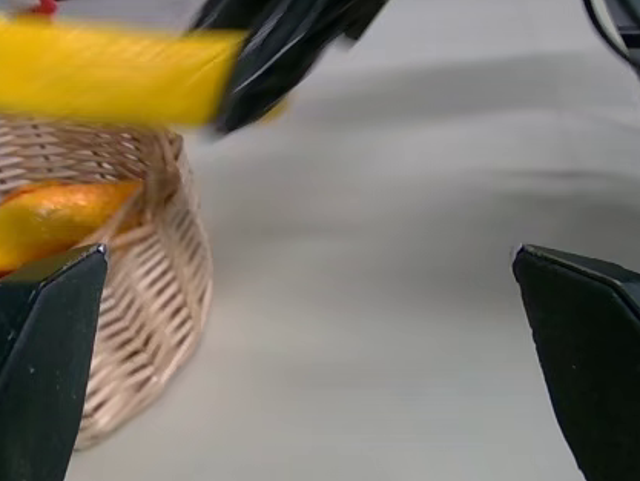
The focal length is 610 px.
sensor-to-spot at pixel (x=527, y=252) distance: 4 in.
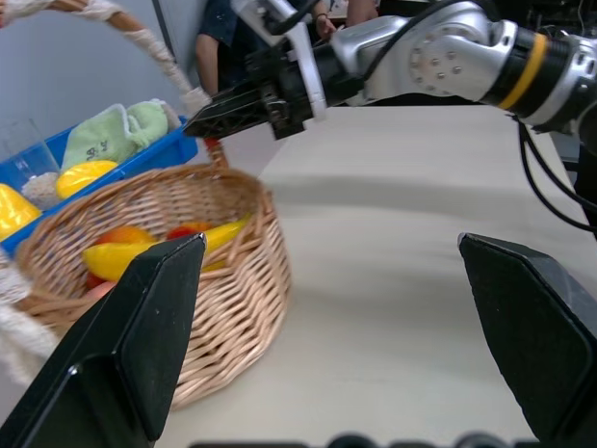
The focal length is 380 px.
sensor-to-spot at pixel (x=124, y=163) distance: 21 in.
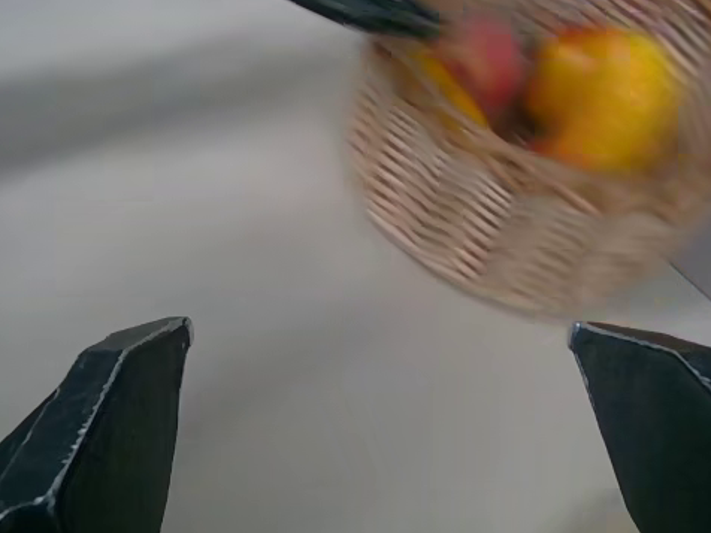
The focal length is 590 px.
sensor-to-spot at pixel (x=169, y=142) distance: 13 in.
